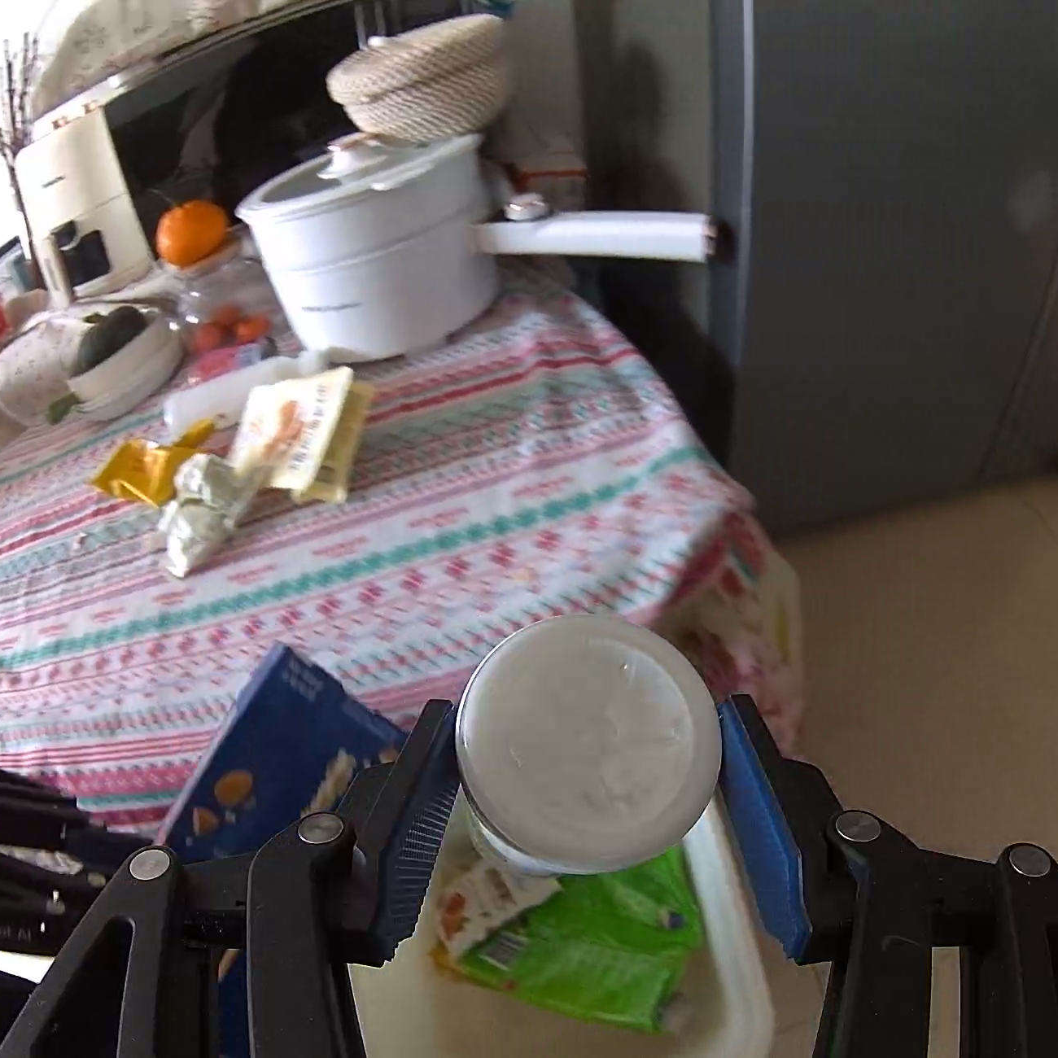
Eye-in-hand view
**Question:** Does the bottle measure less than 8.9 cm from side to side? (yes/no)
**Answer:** yes

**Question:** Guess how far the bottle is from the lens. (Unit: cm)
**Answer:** 8.4 cm

